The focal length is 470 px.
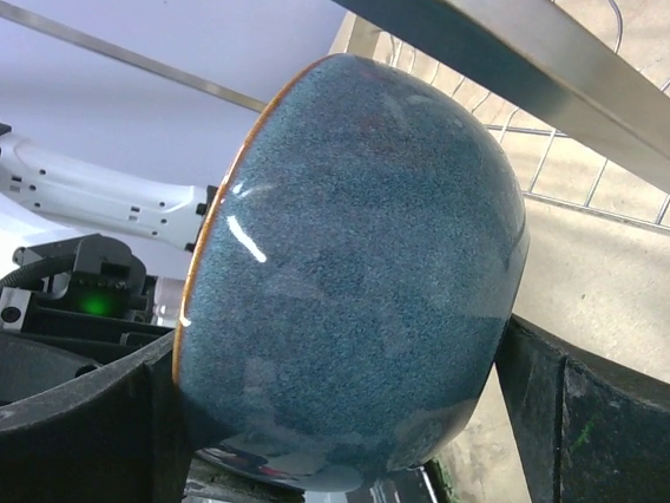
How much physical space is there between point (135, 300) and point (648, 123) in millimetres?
293

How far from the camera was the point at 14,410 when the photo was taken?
0.261 ft

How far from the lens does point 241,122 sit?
2.570 ft

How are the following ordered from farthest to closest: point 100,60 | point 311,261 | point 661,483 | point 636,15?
1. point 100,60
2. point 636,15
3. point 311,261
4. point 661,483

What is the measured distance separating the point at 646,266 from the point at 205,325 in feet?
0.795

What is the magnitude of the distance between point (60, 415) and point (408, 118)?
0.293ft

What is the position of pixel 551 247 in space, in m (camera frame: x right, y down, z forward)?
(0.142, -0.003, 0.297)

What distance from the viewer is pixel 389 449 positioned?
0.352 ft

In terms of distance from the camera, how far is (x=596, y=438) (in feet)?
0.265

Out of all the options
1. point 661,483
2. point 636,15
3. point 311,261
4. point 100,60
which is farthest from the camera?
point 100,60

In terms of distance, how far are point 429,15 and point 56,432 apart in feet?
0.275

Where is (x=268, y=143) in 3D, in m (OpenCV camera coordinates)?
(-0.014, -0.023, 0.101)

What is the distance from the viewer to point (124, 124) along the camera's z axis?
0.741 metres

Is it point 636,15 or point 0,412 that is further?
point 636,15

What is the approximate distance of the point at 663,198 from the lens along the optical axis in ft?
0.789

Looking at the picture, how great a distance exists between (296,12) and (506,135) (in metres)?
0.462

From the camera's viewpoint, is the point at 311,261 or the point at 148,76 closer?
the point at 311,261

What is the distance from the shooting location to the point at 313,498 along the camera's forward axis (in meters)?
0.482

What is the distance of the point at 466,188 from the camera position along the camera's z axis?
10.5cm

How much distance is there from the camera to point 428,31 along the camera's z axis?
0.073m

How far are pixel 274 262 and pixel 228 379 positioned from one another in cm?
2.8

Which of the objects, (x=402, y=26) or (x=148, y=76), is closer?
(x=402, y=26)

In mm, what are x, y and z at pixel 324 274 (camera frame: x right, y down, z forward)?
(-2, 5, 97)
